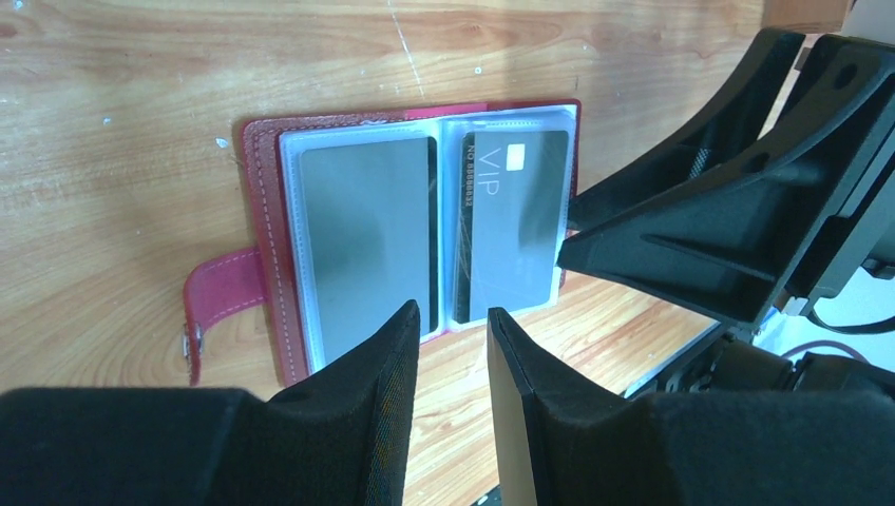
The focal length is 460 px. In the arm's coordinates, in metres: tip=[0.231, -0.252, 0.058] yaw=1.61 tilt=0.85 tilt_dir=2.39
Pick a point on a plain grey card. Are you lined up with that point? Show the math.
Plain grey card: at (367, 181)
Spot straight below the gripper: (390, 278)
Gap right in the picture ≈ -0.008 m
Gap up in the picture ≈ 0.039 m
Picture right, in the arm's axes = (cos(yaw), sin(yaw)) = (cos(1.61), sin(1.61)) = (-0.039, 0.999)
Picture up, in the arm's axes = (-sin(yaw), cos(yaw)) = (-0.999, -0.039)
Move = gap right × picture right + gap up × picture up = -0.008 × (-0.039, 0.999) + 0.039 × (-0.999, -0.039) = (-0.039, -0.010) m
Goal = tip + move = (0.231, -0.252) + (-0.039, -0.010) = (0.192, -0.262) m
Distance to move = √((-0.039)² + (-0.010)²) = 0.040 m
Lined up (within 0.02 m)? 0.040 ≥ 0.02, so no
